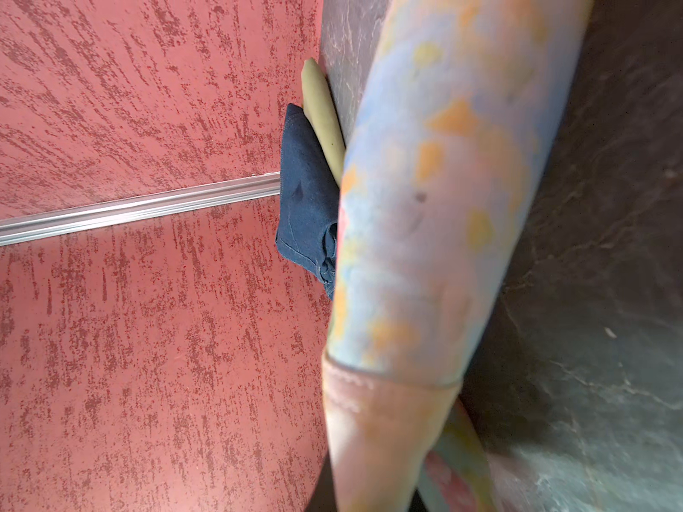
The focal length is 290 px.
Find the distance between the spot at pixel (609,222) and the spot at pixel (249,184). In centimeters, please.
66.2 centimeters
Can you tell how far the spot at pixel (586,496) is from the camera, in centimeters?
12.4 centimeters
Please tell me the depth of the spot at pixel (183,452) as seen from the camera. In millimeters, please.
550 millimeters
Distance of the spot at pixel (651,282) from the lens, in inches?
3.3 inches
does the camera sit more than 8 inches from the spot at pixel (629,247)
no
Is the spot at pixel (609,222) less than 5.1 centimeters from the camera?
no
